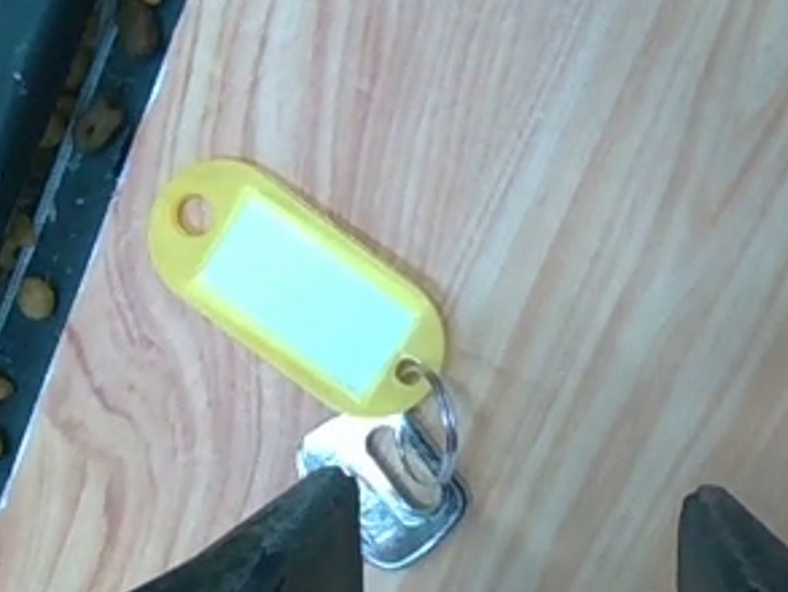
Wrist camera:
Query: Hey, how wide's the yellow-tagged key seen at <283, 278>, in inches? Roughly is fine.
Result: 1 inch.
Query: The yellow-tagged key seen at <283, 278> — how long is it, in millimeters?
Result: 49 millimeters.
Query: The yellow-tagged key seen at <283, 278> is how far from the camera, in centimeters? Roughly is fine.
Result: 17 centimeters.
